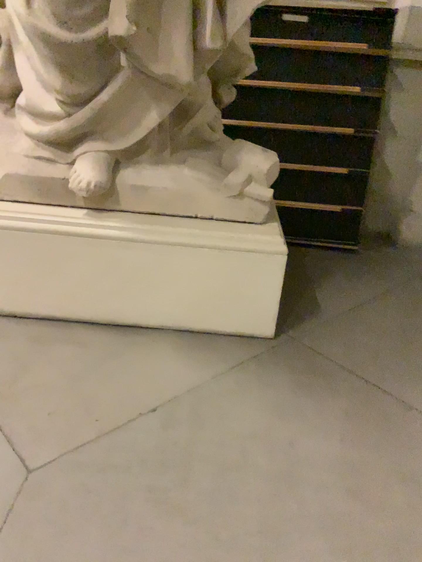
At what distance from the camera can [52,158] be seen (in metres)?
2.08

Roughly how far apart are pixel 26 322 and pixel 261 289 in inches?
42.6

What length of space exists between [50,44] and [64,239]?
2.49ft

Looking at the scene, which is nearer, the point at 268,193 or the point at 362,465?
the point at 362,465

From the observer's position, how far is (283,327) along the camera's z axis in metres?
2.25

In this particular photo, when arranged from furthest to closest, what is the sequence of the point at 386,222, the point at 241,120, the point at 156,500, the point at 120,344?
the point at 386,222, the point at 241,120, the point at 120,344, the point at 156,500

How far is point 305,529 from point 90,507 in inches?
23.6

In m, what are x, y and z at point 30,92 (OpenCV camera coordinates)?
(-0.78, -0.79, 2.03)

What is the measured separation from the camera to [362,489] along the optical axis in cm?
143

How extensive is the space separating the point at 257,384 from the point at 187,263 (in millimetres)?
585

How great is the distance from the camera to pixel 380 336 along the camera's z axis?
2268 mm

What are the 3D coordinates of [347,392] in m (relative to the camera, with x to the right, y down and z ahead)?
(0.54, 0.47, 1.85)

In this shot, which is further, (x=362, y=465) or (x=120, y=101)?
(x=120, y=101)

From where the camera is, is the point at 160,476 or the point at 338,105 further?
the point at 338,105

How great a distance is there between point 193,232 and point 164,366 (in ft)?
1.87

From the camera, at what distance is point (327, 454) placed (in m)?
1.55

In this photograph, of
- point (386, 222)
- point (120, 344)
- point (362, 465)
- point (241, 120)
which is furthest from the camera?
point (386, 222)

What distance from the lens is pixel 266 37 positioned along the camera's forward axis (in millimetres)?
3025

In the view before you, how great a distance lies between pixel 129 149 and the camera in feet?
6.74

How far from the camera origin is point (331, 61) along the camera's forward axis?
122 inches

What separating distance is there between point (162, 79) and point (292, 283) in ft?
4.83

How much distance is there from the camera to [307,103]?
315 cm

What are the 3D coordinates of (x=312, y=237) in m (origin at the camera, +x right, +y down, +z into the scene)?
(0.72, -0.27, 3.32)
